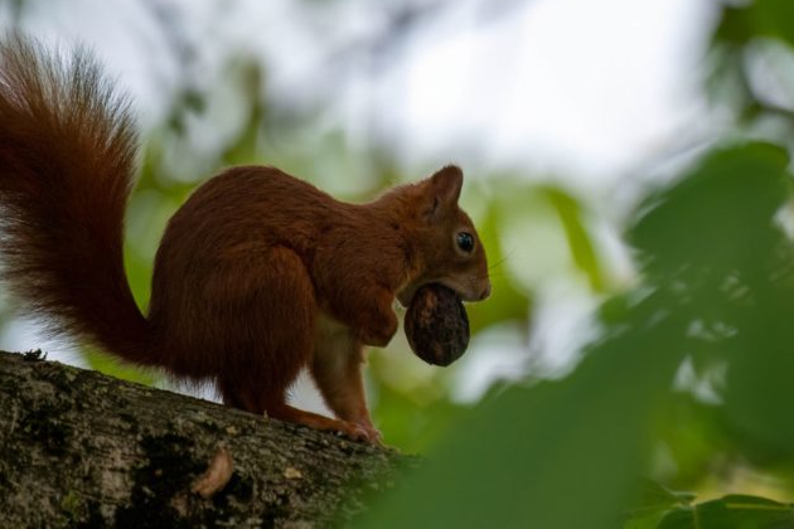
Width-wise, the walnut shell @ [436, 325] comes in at 0.032 m.
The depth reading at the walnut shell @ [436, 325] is 0.859 m.
